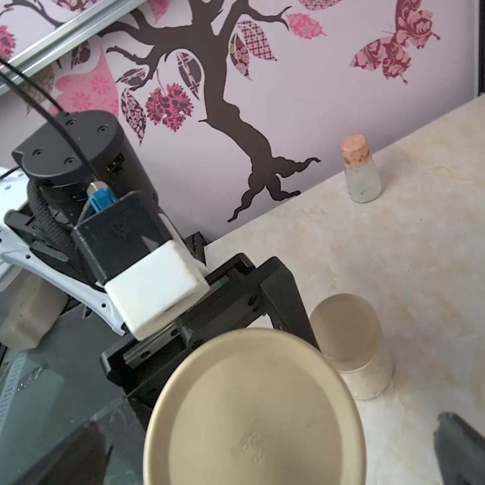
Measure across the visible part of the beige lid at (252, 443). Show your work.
Physical size: about 8.0 cm
Edge pixels: (146, 443), (363, 443)
Size in the image = 363 - 146 = 217 px
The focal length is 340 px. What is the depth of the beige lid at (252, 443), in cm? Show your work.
Depth = focal length * physical size / size in the image = 340 * 8.0 / 217 = 12.5 cm
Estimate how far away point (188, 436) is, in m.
0.127
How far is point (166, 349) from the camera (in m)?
0.204
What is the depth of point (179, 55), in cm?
59.9
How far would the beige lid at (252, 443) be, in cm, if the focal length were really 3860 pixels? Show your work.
Depth = focal length * physical size / size in the image = 3860 * 8.0 / 217 = 142.3 cm
